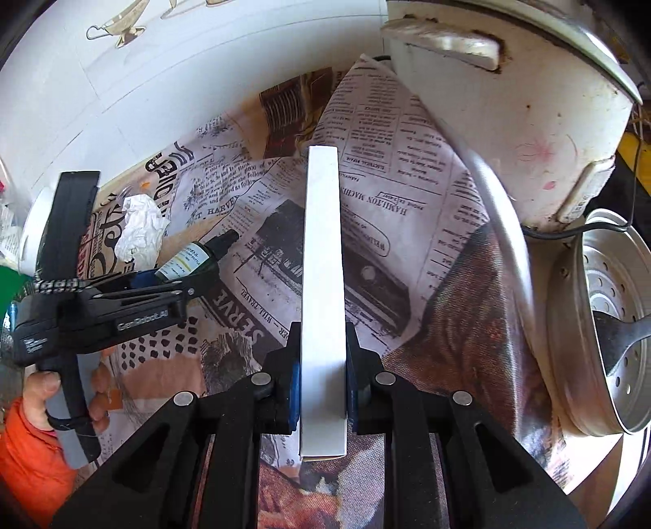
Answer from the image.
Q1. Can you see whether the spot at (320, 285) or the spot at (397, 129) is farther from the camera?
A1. The spot at (397, 129) lies farther out.

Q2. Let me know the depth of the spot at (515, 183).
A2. Estimated at 5.0 inches.

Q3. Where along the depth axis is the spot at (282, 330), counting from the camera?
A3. It's about 7.6 inches away.

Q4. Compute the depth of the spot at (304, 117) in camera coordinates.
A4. It's 12.6 inches away.

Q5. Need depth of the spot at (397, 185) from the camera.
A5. It's 6.6 inches away.

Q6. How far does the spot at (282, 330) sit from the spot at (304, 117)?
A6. Roughly 11.7 inches in a straight line.

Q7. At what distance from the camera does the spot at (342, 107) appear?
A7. 7.5 inches, roughly.

